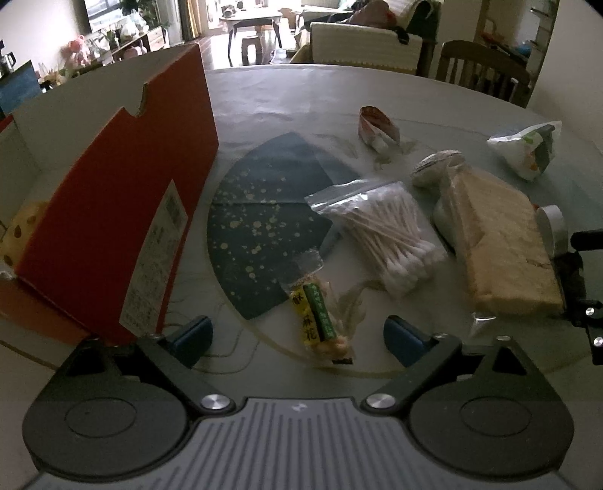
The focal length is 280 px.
<question>If you measured straight from pixel (375, 110) to pixel (404, 296) with a ruler, what would you get (cm)?</question>
<answer>18.7 cm</answer>
<question>What's the camera's distance to pixel (250, 21) (cm)?</question>
<answer>216.1 cm</answer>
<question>Please report the distance between the lens and pixel (375, 110). In cm, please.</question>
<answer>24.7 cm</answer>
<question>Under 9 cm from the camera, pixel (395, 286)?</question>
<answer>nope</answer>
